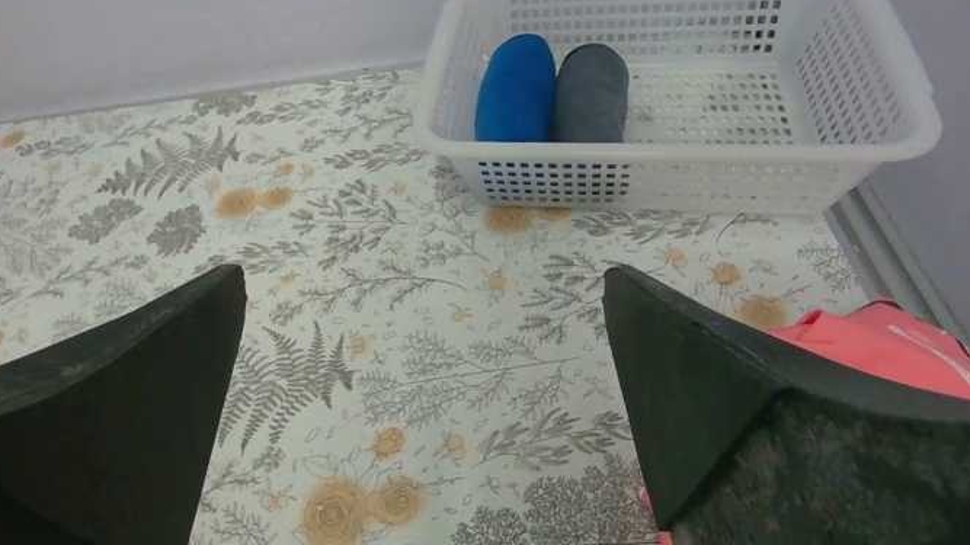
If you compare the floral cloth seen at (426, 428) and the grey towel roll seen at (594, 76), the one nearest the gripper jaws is the floral cloth.
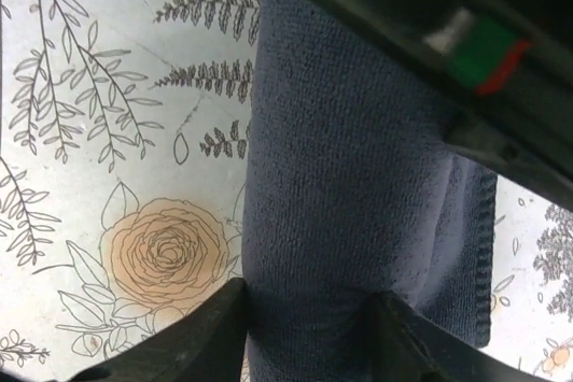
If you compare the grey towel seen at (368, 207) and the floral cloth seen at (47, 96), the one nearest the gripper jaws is the grey towel.
